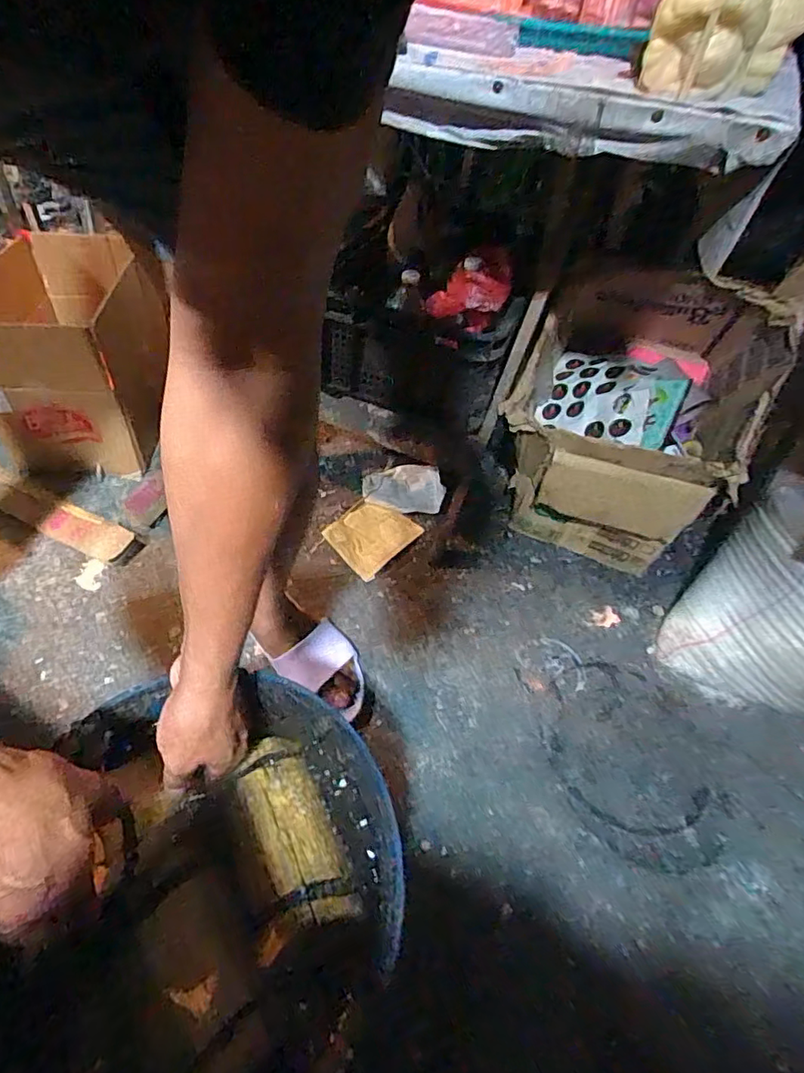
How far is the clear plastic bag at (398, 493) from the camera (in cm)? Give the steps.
Endpoints: (362, 487), (446, 491)
Real span: about 16.7 cm
Span in pixels = sqrt((446 - 362)^2 + (491 - 487)^2) = 84 px
Focal length: about 540 px
Distance from the camera = focal length * real span / span in pixels = 540 * 16.7 / 84 = 107.4 cm
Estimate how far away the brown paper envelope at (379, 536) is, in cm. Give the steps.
Endpoints: (350, 570), (409, 517)
Real span: about 14.7 cm
Span in pixels = sqrt((409 - 350)^2 + (570 - 517)^2) = 79 px
Distance from the camera = focal length * real span / span in pixels = 540 * 14.7 / 79 = 100.5 cm
